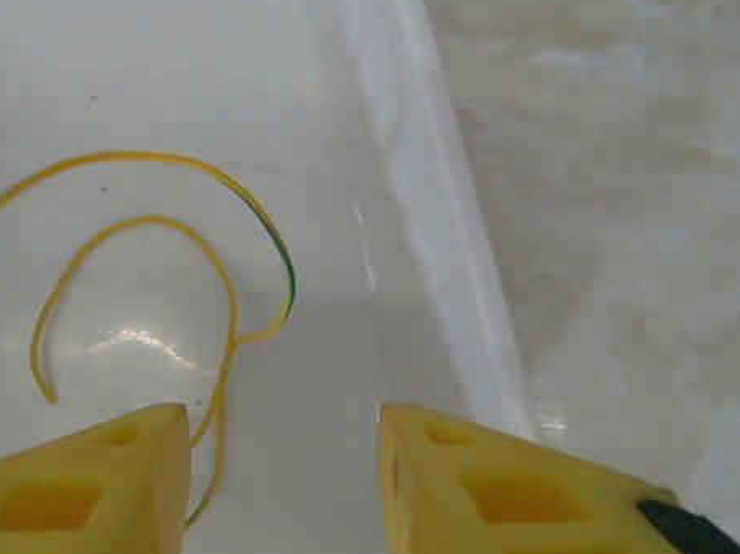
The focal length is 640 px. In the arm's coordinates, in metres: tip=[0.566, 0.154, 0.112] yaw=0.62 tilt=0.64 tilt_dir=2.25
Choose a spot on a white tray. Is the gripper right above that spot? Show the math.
White tray: pixel (227, 17)
Spot straight below the gripper: (296, 377)
Gap right in the image ~ -0.021 m
Gap up in the image ~ 0.110 m
Image right, in the arm's axes = (cos(yaw), sin(yaw)) = (cos(0.62), sin(0.62)) = (0.814, 0.581)
Image up, in the arm's axes = (-sin(yaw), cos(yaw)) = (-0.581, 0.814)
Move = gap right * image right + gap up * image up = -0.021 * (0.814, 0.581) + 0.110 * (-0.581, 0.814) = (-0.081, 0.077) m
Target = tip + move = (0.566, 0.154) + (-0.081, 0.077) = (0.485, 0.231) m
Distance to move = sqrt((-0.081)**2 + 0.077**2) = 0.112 m
Lined up (within 0.02 m)? 0.112 >= 0.02, so no
